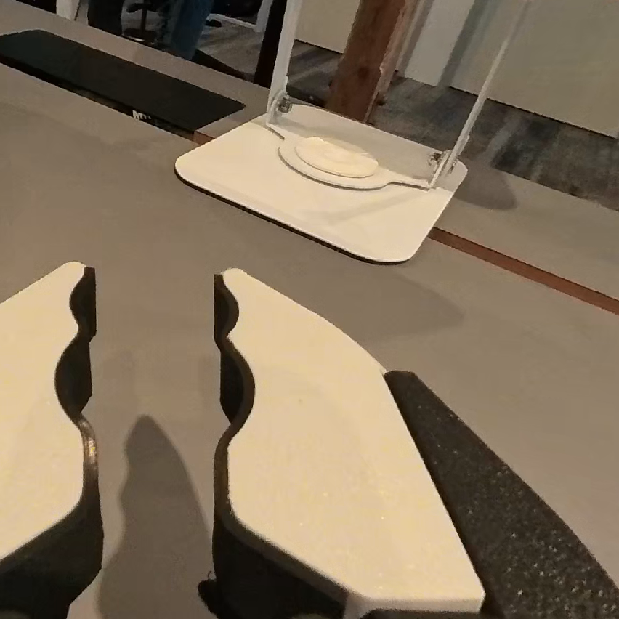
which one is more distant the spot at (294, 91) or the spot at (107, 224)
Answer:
The spot at (294, 91).
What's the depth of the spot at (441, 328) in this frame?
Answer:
32.8 cm.
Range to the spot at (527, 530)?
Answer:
7.7 cm.
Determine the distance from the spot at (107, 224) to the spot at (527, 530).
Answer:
28.5 cm.
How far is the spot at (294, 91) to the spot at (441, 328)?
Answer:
292.0 cm.
